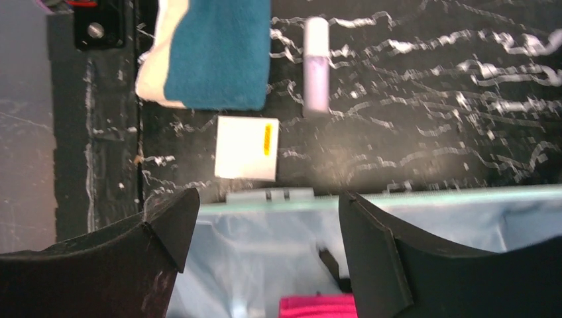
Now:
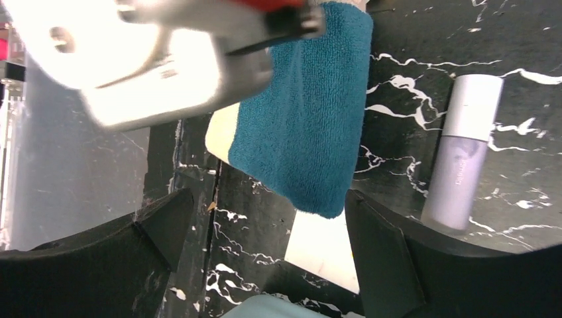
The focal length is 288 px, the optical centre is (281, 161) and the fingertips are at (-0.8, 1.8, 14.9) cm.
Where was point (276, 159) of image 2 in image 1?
[211, 75]
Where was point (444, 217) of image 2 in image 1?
[314, 106]
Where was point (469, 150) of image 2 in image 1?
[319, 62]
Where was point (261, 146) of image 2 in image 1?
[195, 70]
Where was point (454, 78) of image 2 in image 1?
[303, 25]
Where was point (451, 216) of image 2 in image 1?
[318, 105]
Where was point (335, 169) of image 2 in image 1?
[257, 67]
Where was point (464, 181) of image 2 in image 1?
[320, 82]
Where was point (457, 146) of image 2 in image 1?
[312, 60]
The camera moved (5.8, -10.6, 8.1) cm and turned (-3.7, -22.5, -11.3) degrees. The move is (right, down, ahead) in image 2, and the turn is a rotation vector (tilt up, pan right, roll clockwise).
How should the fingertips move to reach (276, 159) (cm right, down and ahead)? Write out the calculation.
Match in image 1: (211, 75)
Lens distortion: small
Corrected for the turn = (211, 75) rotated by (3.7, 22.5, 11.3) degrees = (345, 54)
Shift in y = 54 - 159 = -105 px
Pixels from centre = 54 - 161 = -107 px
Depth = (focal length × move down - pixels from centre × move ahead) / shift = (288 × (-10.6) - (-107) × 8.1) / (-105) = (-3052.8 - (-866.7)) / (-105) = -2186.1 / (-105) = 20.8 cm
Right of the camera = (x - centre x) × depth / focal length = (276 - 281) × 20.8 / 288 = -0.4 cm
Down from the camera = (y - centre y) × depth / focal length = (159 - 161) × 20.8 / 288 = -0.1 cm
Offset = (right, down, depth) - fingertips = (-0.4, -0.1, 20.8) - (-0.8, 1.8, 14.9) = (0.4, -1.9, 5.9) cm
Would closing now pinch that exact spot? no
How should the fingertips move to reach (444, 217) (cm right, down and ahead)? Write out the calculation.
Match in image 1: (314, 106)
Lens distortion: small
Corrected for the turn = (314, 106) rotated by (3.7, 22.5, 11.3) degrees = (456, 98)
Shift in y = 98 - 217 = -119 px
Pixels from centre = 98 - 161 = -63 px
Depth = (focal length × move down - pixels from centre × move ahead) / shift = (288 × (-10.6) - (-63) × 8.1) / (-119) = (-3052.8 - (-510.3)) / (-119) = -2542.5 / (-119) = 21.4 cm
Right of the camera ≈ 12.3 cm
Down from the camera ≈ 4.2 cm
Offset = (right, down, depth) - fingertips = (12.3, 4.2, 21.4) - (-0.8, 1.8, 14.9) = (13.1, 2.4, 6.5) cm
Would closing now pinch that exact spot? no
